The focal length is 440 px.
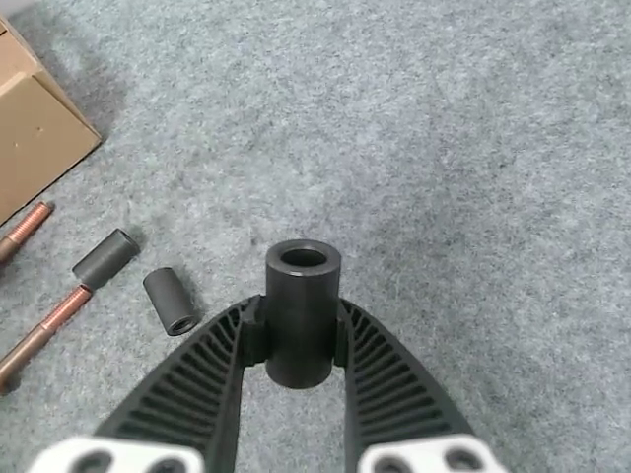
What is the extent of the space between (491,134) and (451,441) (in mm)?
219

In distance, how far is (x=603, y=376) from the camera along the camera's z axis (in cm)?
19.9

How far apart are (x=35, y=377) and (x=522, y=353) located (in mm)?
257

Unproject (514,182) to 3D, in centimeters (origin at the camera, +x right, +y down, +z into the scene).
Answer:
(10.4, -3.0, 24.5)

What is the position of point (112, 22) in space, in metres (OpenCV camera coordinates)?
(-0.173, -0.175, 0.363)

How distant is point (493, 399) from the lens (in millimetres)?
203

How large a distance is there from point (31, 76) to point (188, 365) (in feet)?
0.753

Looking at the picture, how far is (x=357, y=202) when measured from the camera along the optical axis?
0.257 meters

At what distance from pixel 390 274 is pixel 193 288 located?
11.1 cm

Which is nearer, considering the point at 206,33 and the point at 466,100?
the point at 466,100

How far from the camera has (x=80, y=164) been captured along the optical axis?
1.004ft

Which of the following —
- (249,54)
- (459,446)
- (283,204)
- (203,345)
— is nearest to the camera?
(459,446)

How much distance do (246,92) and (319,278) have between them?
0.749ft

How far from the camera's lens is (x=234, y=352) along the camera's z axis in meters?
0.105

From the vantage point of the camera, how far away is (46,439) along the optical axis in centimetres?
23.2

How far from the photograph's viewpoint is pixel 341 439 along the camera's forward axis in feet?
0.680

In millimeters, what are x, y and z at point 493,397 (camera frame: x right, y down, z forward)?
(77, 74, 204)

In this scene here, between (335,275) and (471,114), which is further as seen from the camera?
(471,114)

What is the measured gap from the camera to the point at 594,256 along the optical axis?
22.2 cm

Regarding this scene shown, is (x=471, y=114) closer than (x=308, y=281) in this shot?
No

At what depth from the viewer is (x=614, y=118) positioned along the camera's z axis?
250mm

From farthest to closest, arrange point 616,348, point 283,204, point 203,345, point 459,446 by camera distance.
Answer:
point 283,204 > point 616,348 > point 203,345 > point 459,446

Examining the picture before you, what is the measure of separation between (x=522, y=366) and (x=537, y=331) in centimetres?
1.8
